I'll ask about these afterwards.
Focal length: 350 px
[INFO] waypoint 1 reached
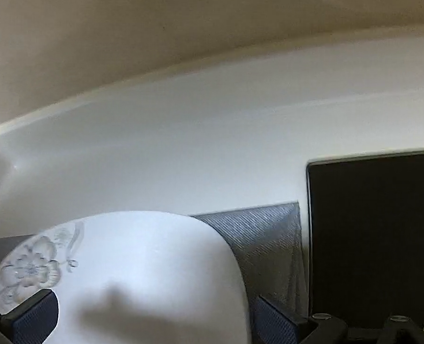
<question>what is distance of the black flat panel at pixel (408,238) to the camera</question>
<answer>18.4 centimeters</answer>
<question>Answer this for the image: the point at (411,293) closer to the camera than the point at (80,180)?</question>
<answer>Yes</answer>
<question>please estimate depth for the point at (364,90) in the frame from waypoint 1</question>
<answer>30.0 centimeters</answer>
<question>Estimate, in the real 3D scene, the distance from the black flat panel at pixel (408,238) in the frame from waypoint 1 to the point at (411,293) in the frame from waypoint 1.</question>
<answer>3.6 centimeters</answer>
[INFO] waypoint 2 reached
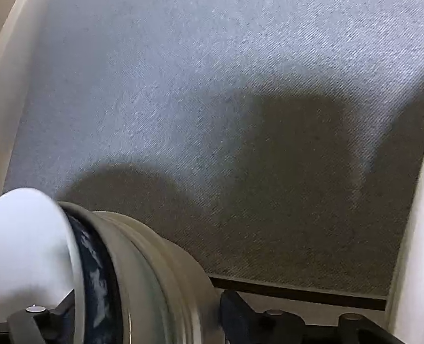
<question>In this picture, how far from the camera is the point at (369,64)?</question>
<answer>16.1 centimeters</answer>
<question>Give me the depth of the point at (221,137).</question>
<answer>18.6 centimeters</answer>
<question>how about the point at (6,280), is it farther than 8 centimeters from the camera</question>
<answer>Yes</answer>
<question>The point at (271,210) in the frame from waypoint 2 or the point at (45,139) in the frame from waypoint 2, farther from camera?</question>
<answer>The point at (45,139) in the frame from waypoint 2</answer>
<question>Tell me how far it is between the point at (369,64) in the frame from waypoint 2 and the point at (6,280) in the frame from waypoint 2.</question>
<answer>21.4 centimeters</answer>
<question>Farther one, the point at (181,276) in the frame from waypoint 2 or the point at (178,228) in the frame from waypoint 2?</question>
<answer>The point at (178,228) in the frame from waypoint 2</answer>
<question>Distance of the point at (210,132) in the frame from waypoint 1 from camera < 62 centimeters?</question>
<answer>Yes</answer>
